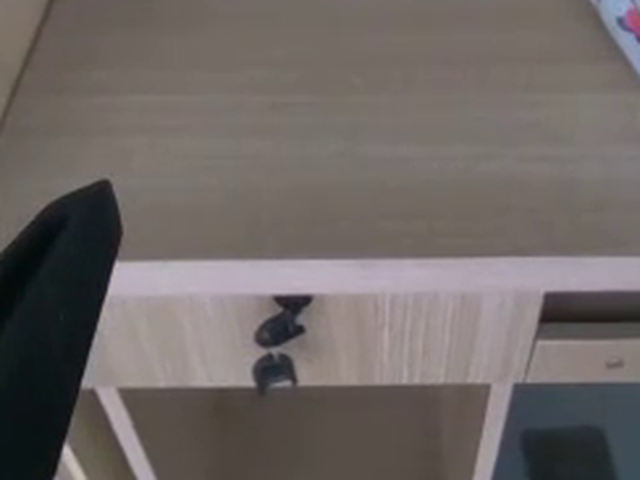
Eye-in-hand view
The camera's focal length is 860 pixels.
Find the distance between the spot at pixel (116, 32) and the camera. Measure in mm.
582
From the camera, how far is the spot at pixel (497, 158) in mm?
496
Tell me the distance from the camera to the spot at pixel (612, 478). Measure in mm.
1096
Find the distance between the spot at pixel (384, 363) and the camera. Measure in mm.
546
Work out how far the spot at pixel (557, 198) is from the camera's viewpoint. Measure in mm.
475
